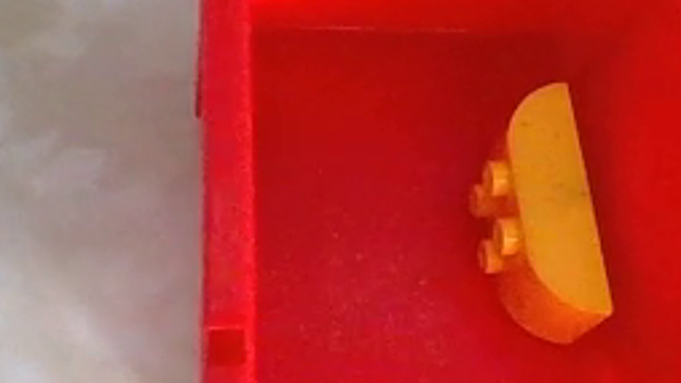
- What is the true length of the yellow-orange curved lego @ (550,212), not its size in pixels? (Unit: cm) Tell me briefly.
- About 6.2 centimeters, I think.
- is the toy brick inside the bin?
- yes, it's inside
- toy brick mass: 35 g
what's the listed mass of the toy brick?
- The toy brick's listed mass is 35 g.
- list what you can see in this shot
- toy building brick, plastic bin, pale surface
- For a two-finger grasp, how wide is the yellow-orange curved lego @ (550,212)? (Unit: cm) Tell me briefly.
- 2.6 centimeters
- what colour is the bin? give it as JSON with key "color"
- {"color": "red"}
